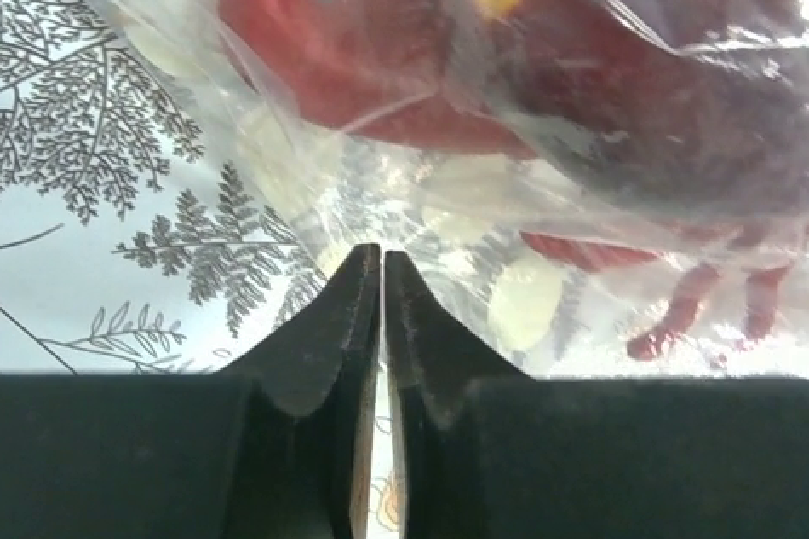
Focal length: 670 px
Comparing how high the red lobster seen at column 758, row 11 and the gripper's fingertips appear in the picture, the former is higher.
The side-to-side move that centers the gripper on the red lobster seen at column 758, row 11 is 2.3 inches to the right.
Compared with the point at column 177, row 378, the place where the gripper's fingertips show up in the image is higher.
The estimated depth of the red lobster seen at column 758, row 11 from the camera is 3.9 inches.
